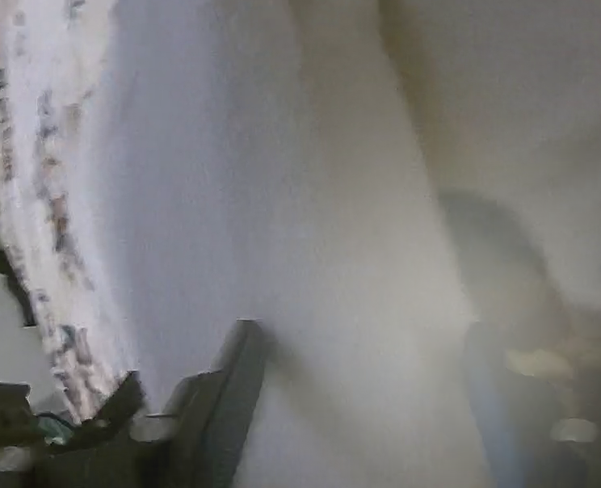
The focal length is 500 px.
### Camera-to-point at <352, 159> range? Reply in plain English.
The point at <352, 159> sits about 12.8 centimetres away.

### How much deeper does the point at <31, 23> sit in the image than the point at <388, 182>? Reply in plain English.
The point at <31, 23> is 45.9 centimetres farther back.

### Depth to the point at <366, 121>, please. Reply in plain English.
I'd say 13.1 centimetres.

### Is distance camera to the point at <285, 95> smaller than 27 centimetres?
Yes.

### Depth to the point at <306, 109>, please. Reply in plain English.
I'd estimate 12.8 centimetres.

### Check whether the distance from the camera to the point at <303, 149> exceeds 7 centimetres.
Yes.

